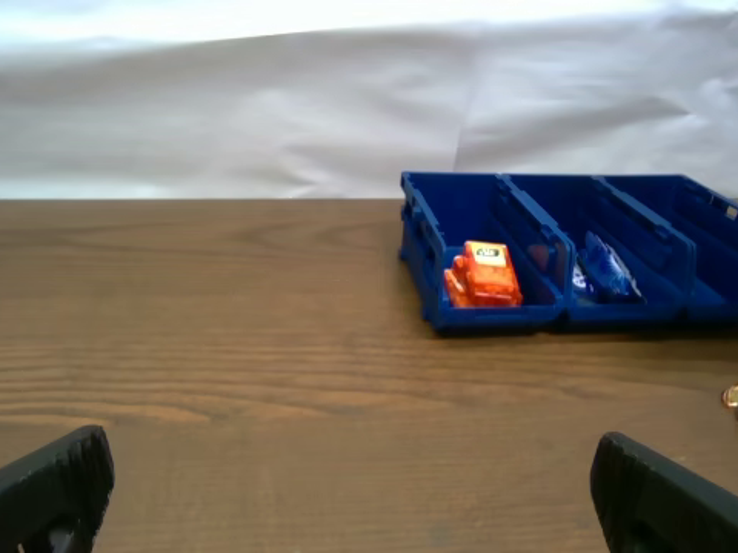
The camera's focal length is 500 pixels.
Query: What's the z-distance of the point at <652, 354> from the camera? A rough figure will do.
Result: 40 cm
Query: What's the z-distance of the point at <695, 438> from the camera? A rough figure will do.
Result: 33 cm
Query: What's the z-distance of the point at <205, 43> from the camera? A rough figure will do.
Result: 51 cm
Query: What's the z-distance of the point at <634, 506> from the camera? A rough figure will do.
Result: 8 cm
Query: What's the z-distance of the point at <717, 289> from the camera? A rough figure will do.
Result: 47 cm
Query: What's the z-distance of the point at <545, 283> from the camera? A rough figure will do.
Result: 40 cm
Query: the depth at the point at <674, 351>? A rough figure will do.
Result: 41 cm
Query: How far would I have to move to get from the point at <652, 354> to the point at <695, 438> in a straight line? A rough figure will do.
Result: 8 cm
